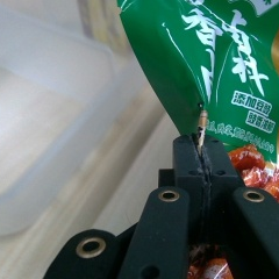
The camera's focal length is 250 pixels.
**Question:** Where along the depth axis is the snack bag at (x=241, y=87), counting from the camera?
A: 6 cm
B: 12 cm
**Answer:** B

**Question:** Estimate the distance between the camera and the spot at (x=30, y=97).
A: 10 cm
B: 21 cm
**Answer:** B

**Question:** Estimate the depth separation of the spot at (x=56, y=228) relative to the spot at (x=211, y=78).
A: 4 cm
B: 3 cm
**Answer:** A

**Question:** The spot at (x=30, y=231) or the spot at (x=100, y=20): which one is farther away from the camera?
A: the spot at (x=100, y=20)
B: the spot at (x=30, y=231)
**Answer:** A

